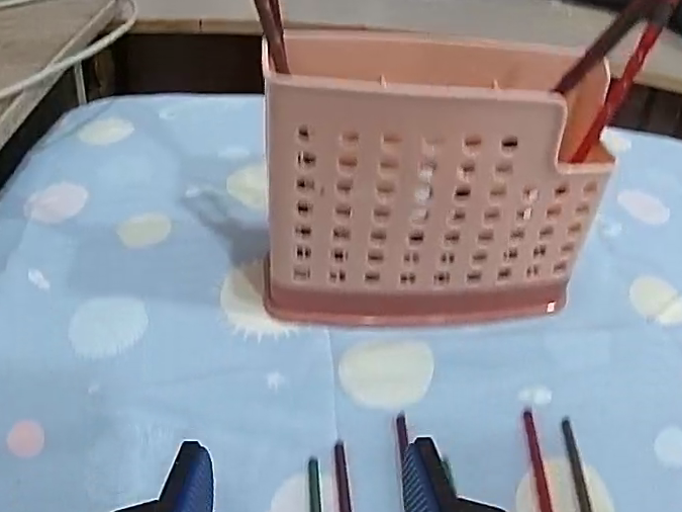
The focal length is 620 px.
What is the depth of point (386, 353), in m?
0.335
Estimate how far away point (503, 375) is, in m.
0.328
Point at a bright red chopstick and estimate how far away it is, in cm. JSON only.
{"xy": [542, 478], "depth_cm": 28.0}
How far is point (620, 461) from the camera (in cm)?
28.8
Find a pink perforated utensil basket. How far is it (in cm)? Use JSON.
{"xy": [423, 199], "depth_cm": 29.6}
